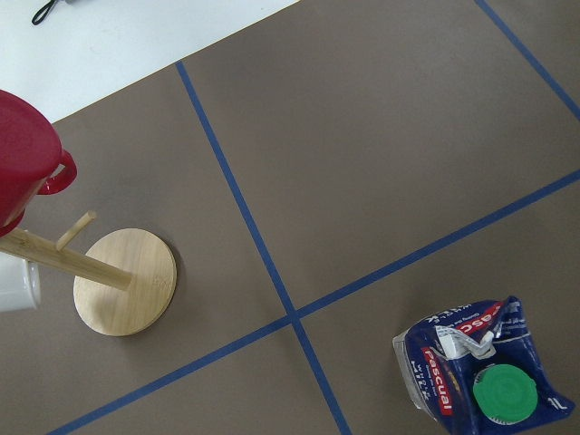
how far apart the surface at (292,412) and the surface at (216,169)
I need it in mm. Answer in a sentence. In the real scene, the surface at (292,412) and the surface at (216,169) are separated by 299 millimetres, point to point.
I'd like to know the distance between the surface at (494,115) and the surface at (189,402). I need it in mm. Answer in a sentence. Going straight from the surface at (494,115) to the surface at (189,402) covers 478 millimetres.
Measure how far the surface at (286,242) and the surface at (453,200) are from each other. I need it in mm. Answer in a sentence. Measured in 3D, the distance from the surface at (286,242) to the surface at (453,200) is 195 millimetres.
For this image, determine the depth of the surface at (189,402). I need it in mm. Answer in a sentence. The camera is separated from the surface at (189,402) by 453 millimetres.
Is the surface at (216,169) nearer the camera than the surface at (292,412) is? nope
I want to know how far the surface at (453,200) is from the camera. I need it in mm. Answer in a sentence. Along the camera's viewing axis, the surface at (453,200) is 477 millimetres out.
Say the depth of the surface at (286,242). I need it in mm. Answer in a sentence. The surface at (286,242) lies at roughly 493 millimetres from the camera.
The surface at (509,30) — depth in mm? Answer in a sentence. In this image, the depth of the surface at (509,30) is roughly 534 millimetres.
